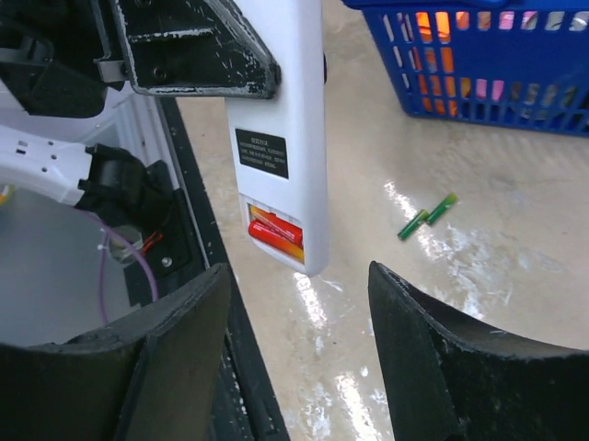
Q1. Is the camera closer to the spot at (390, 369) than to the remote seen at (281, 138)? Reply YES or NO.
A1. YES

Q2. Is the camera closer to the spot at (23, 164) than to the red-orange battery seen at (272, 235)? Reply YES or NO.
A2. NO

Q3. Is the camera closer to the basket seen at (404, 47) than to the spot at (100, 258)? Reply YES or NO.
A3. YES

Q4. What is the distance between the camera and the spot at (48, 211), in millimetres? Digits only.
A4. 665

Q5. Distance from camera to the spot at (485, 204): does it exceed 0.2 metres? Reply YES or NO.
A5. YES

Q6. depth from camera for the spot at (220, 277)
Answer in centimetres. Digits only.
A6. 12.8

